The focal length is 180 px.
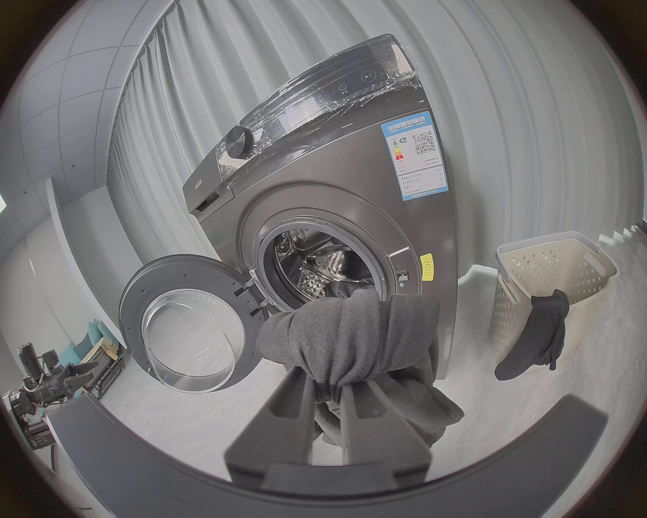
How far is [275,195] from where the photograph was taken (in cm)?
32.2

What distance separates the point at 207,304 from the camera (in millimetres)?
416

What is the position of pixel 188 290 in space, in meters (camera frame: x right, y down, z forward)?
(-0.361, 0.083, 0.388)

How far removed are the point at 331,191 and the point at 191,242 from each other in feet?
5.42

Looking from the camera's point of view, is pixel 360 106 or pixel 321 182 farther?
pixel 321 182

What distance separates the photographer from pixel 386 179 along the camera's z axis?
23.7 centimetres

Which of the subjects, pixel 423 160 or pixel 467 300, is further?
pixel 467 300

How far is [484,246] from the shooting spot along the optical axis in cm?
68.7

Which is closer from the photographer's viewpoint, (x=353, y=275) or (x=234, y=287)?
(x=234, y=287)

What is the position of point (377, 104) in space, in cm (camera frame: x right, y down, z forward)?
(7.0, -20.6, 18.2)

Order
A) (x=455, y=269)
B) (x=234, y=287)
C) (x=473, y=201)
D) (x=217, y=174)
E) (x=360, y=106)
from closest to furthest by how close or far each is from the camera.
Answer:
(x=360, y=106) → (x=455, y=269) → (x=217, y=174) → (x=234, y=287) → (x=473, y=201)

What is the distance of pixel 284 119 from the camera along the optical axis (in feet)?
0.75

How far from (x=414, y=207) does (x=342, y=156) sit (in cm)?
13.3

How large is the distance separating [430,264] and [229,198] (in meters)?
0.43

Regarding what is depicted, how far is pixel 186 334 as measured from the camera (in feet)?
1.30

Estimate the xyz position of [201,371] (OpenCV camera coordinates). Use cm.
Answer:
(-39.2, 35.5, 42.2)

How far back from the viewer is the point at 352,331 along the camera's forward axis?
73 millimetres

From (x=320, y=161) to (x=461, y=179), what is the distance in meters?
0.69

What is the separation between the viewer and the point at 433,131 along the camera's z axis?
0.18m

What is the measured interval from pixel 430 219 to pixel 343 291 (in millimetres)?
415

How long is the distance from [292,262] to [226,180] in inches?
17.01

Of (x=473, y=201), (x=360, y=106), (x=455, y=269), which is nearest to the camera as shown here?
(x=360, y=106)

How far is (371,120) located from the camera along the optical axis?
0.650ft
